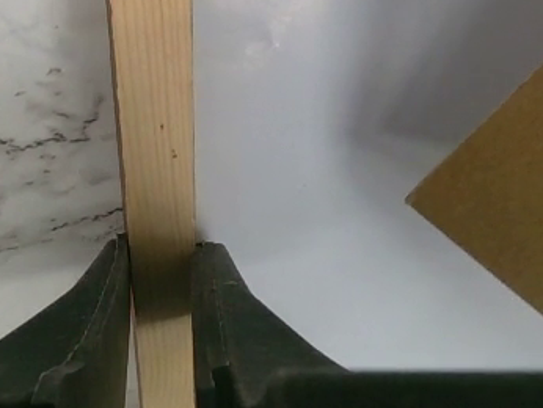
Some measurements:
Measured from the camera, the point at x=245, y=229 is 6.5 in away.
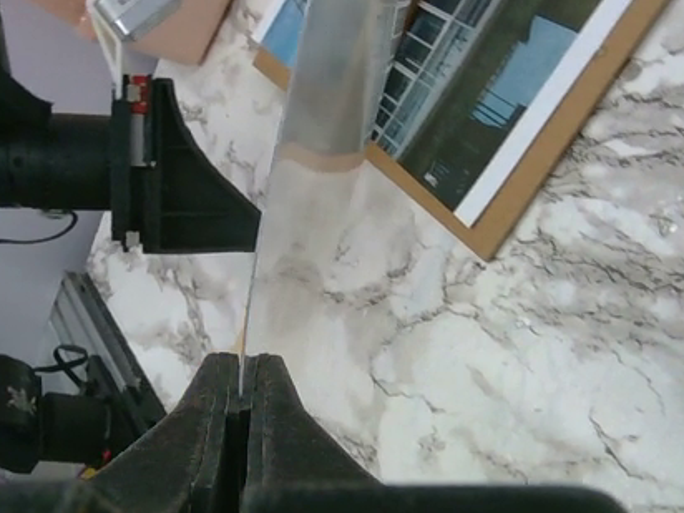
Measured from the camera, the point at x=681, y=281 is 9.8 in away.
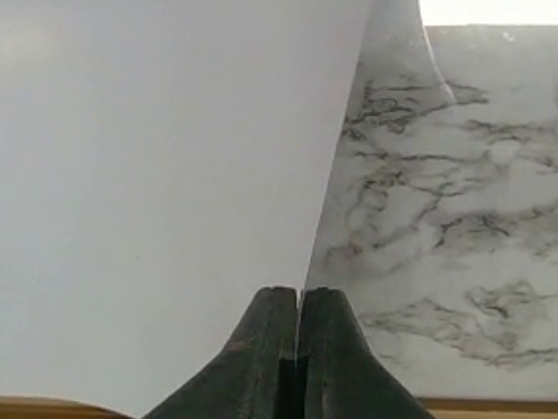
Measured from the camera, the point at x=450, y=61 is 9.3 in away.
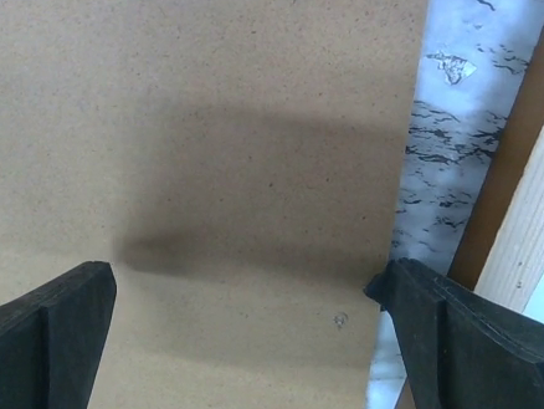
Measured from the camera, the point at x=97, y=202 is 5.9 in away.
